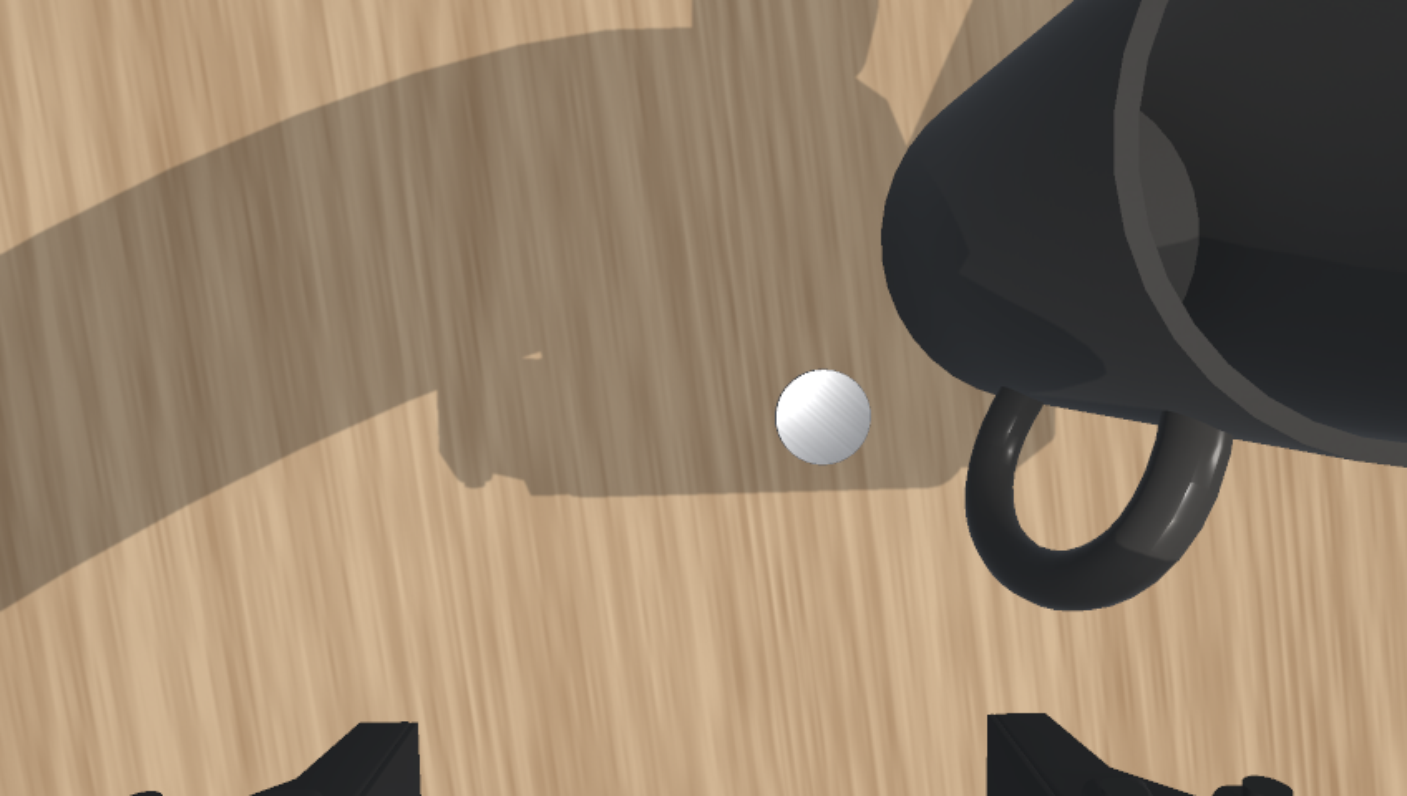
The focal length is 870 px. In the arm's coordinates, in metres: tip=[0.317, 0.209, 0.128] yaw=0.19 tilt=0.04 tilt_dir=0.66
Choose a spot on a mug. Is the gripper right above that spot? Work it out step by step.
Mug: pixel (1235, 231)
Going straight down, the gripper lands at: (687, 568)
Offset right in the picture ≈ 0.126 m
Offset up in the picture ≈ 0.081 m
Picture right, in the arm's axes = (cos(yaw), sin(yaw)) = (cos(0.19), sin(0.19)) = (0.982, 0.189)
Picture up, in the arm's axes = (-sin(yaw), cos(yaw)) = (-0.189, 0.982)
Move = offset right × picture right + offset up × picture up = 0.126 × (0.982, 0.189) + 0.081 × (-0.189, 0.982) = (0.108, 0.103) m
Goal = tip + move = (0.317, 0.209) + (0.108, 0.103) = (0.425, 0.312) m
Length of the move = √(0.108² + 0.103²) = 0.149 m
Lined up (within 0.02 m)? 0.149 ≥ 0.02, so no
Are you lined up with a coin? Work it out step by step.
Coin: pixel (822, 417)
Going straight down, the gripper lands at: (687, 568)
Offset right in the picture ≈ 0.034 m
Offset up in the picture ≈ 0.038 m
Picture right, in the arm's axes = (cos(yaw), sin(yaw)) = (cos(0.19), sin(0.19)) = (0.982, 0.189)
Picture up, in the arm's axes = (-sin(yaw), cos(yaw)) = (-0.189, 0.982)
Move = offset right × picture right + offset up × picture up = 0.034 × (0.982, 0.189) + 0.038 × (-0.189, 0.982) = (0.026, 0.044) m
Goal = tip + move = (0.317, 0.209) + (0.026, 0.044) = (0.343, 0.253) m
Length of the move = √(0.026² + 0.044²) = 0.051 m
Lined up (within 0.02 m)? 0.051 ≥ 0.02, so no
